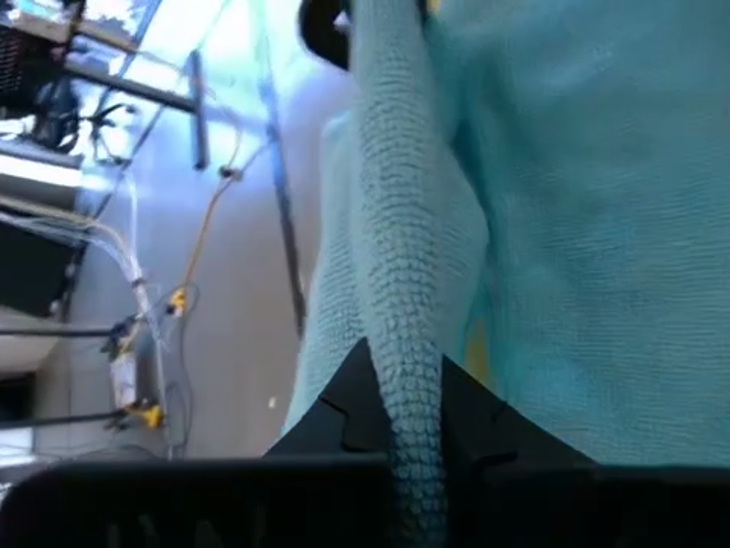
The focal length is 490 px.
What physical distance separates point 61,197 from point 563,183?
522.6 centimetres

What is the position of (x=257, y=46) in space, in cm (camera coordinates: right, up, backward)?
(-51.7, 109.3, -236.3)

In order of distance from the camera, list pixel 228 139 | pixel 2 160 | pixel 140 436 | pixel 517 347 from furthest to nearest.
pixel 2 160, pixel 140 436, pixel 228 139, pixel 517 347

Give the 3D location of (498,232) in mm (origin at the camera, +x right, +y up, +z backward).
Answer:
(54, 17, -201)

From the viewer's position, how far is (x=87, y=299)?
4.212 metres

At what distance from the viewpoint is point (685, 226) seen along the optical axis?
166 millimetres

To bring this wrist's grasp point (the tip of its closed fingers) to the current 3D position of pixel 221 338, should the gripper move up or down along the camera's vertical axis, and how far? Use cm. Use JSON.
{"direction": "down", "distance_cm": 29.5}

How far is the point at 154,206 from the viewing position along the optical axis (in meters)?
3.186

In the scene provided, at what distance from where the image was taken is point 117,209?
375.2 centimetres

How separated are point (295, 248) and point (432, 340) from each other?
1.921 meters

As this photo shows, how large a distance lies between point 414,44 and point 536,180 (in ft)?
0.316

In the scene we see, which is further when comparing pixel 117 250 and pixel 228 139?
pixel 117 250

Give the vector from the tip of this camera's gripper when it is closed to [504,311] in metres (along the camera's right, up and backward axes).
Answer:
(0.046, 0.006, -0.084)

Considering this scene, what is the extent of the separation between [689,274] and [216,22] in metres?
3.070

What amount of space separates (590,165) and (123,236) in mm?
3909

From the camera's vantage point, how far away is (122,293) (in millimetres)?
3538

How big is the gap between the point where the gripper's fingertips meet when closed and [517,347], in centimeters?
9.3

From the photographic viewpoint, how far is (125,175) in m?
3.699

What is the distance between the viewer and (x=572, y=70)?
192 mm

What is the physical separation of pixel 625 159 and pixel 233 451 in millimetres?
2315

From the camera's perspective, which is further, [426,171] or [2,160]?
[2,160]

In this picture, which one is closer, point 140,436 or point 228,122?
point 228,122

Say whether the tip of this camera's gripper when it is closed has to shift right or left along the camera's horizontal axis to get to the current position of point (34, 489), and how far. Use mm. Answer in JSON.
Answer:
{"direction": "left", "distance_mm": 32}

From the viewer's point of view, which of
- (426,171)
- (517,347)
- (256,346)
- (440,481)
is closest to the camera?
(440,481)

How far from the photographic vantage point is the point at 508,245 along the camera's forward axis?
0.198m

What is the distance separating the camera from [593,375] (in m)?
0.174

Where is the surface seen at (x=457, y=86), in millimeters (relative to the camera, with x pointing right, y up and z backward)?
(40, 81, -214)
